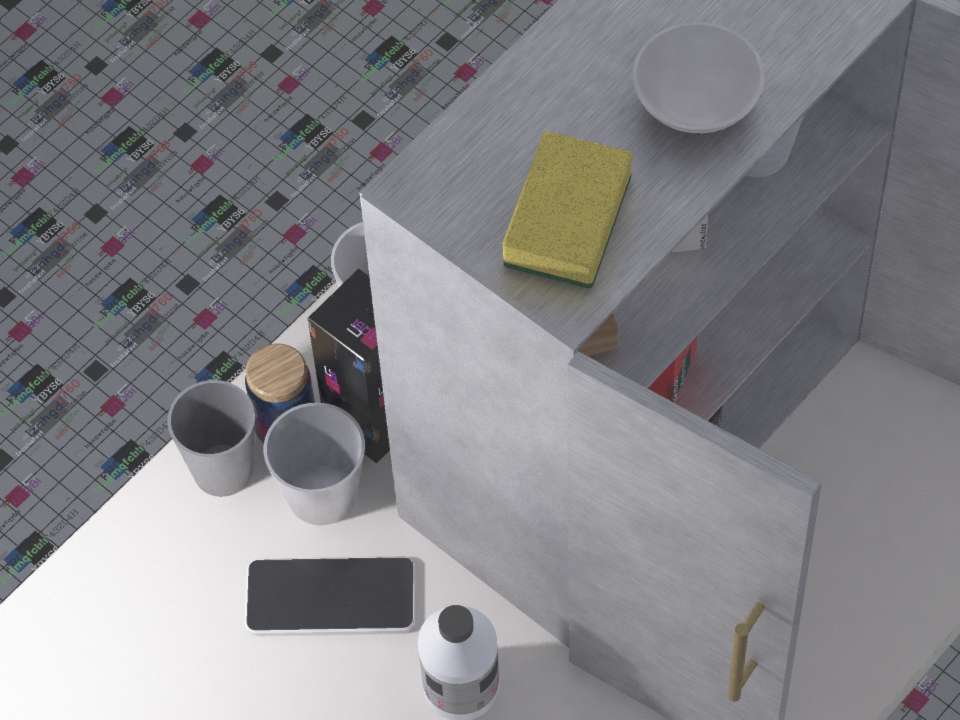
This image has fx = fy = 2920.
> How far is the bottle near [459, 662] from me, looking through this camera?
2.51 m
> Find the real distance, not the image one, between the bottle near [459, 662] and the sponge near [567, 209].
0.50 m
> Who is nearer to the camera, the bowl near [698, 77] or the cup near [316, 460]?
the bowl
> Which of these is closer to the viewer: pixel [41, 542] or the sponge near [567, 209]?
the sponge near [567, 209]
